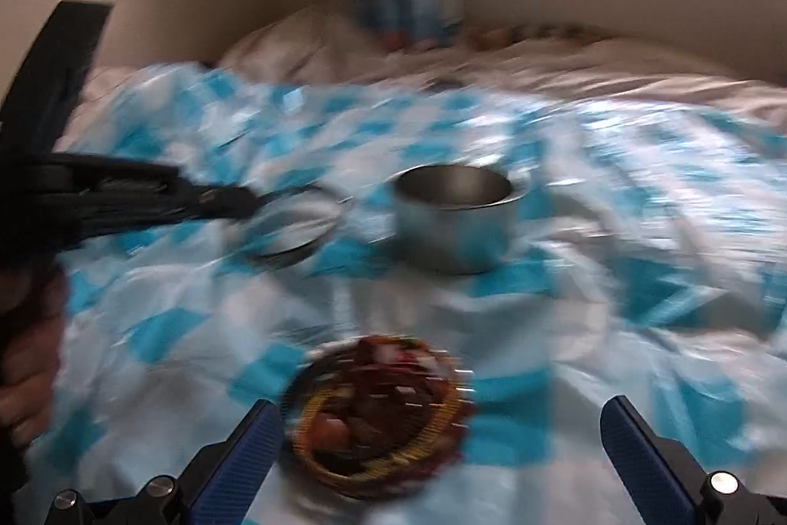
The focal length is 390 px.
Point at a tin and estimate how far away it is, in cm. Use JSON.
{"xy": [454, 226], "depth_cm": 24.6}
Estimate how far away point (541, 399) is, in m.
0.169
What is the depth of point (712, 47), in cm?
76.8
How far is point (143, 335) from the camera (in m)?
0.209
